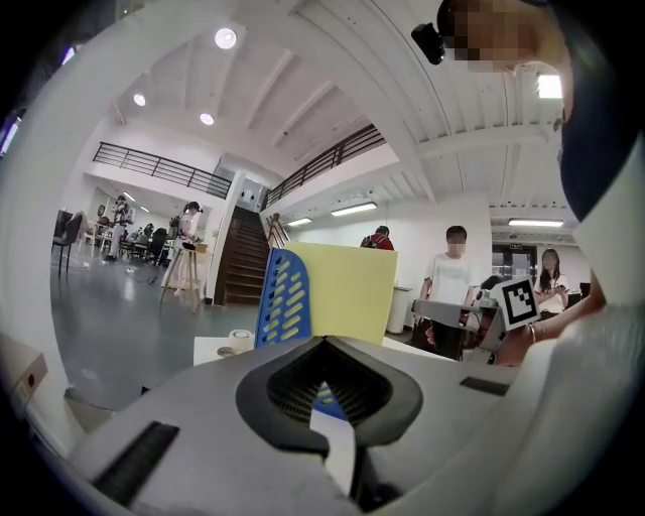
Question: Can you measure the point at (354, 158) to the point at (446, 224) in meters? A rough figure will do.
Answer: 2.0 meters

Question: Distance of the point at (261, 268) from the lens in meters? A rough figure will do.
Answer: 3.3 meters

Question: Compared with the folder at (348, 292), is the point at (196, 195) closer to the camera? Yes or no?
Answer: no

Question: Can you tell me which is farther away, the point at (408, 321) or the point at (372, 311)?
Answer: the point at (408, 321)

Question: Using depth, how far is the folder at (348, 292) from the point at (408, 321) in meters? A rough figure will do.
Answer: 2.9 meters

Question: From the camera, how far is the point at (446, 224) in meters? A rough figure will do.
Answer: 2.2 meters

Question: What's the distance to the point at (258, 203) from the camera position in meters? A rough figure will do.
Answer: 7.4 meters

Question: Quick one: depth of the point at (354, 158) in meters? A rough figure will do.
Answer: 2.3 meters

